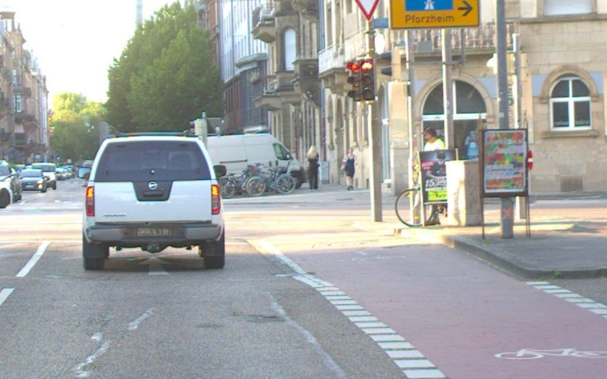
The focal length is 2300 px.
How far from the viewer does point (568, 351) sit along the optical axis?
1643cm

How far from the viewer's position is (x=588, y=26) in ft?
244

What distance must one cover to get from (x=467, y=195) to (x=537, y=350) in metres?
24.1

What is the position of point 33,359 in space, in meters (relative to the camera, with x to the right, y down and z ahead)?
(-1.90, 1.19, 16.23)

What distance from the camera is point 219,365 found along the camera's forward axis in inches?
613

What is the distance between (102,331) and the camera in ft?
61.5

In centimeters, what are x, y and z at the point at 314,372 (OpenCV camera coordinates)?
(7, 119, 1502)

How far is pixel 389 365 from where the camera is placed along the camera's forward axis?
609 inches

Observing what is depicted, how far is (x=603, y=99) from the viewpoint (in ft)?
261

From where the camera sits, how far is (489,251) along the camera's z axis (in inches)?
1163

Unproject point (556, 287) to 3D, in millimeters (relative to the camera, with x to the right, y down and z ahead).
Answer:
(2527, 969, 22931)

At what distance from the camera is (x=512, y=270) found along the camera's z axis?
25.7 m

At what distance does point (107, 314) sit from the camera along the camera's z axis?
2054 centimetres
